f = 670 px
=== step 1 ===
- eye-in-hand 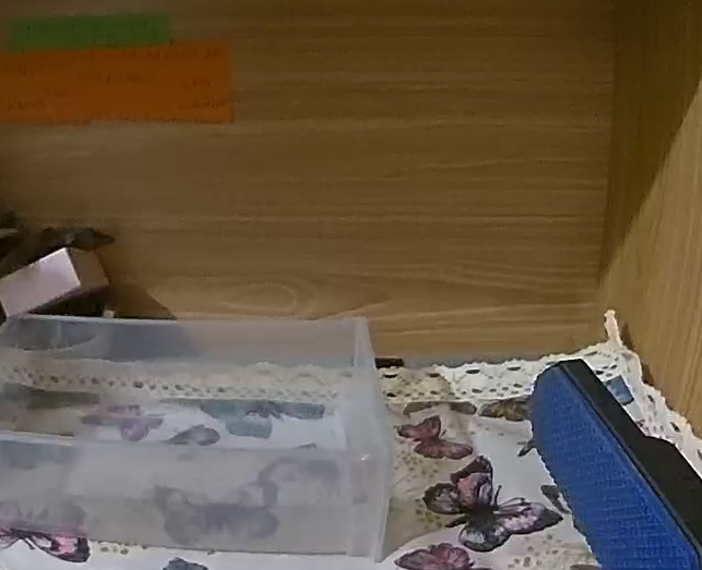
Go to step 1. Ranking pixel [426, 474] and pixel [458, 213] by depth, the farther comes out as pixel [458, 213].
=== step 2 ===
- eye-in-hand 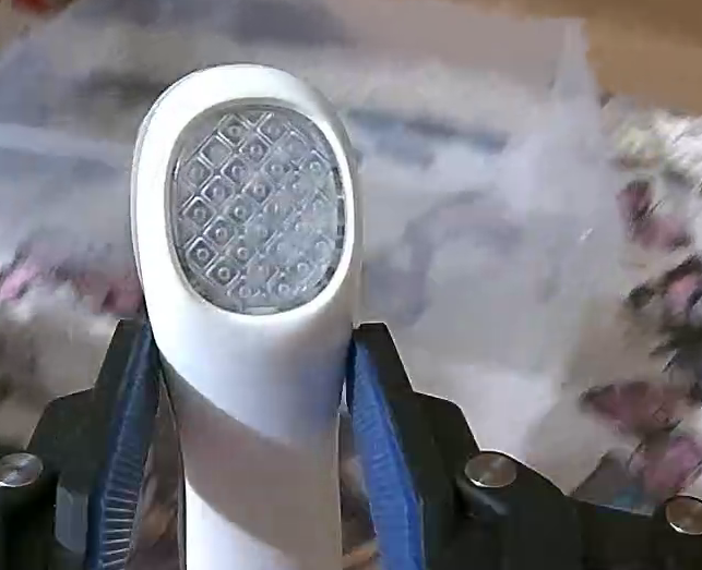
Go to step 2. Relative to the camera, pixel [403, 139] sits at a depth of 0.350 m.
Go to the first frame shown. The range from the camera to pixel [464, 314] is 0.582 m.
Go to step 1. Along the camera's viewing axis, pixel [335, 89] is 0.512 m out.
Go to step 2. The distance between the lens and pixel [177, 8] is 0.336 m.
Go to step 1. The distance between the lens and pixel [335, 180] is 0.538 m.
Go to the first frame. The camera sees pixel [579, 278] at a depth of 0.573 m.
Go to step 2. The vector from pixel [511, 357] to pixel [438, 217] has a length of 0.068 m.
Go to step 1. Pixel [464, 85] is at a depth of 0.514 m.
